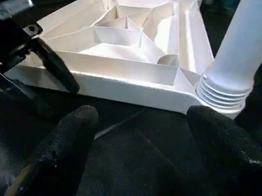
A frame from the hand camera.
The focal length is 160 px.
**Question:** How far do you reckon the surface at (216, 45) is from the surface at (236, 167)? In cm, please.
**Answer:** 36.4 centimetres

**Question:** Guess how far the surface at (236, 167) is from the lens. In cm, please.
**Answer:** 6.2 centimetres

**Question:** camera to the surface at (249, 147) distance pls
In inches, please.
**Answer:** 2.5 inches

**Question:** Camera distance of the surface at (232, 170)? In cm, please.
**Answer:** 6.4 centimetres

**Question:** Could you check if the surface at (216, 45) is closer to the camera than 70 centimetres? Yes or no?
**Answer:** yes

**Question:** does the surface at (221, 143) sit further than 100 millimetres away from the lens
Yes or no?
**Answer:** no

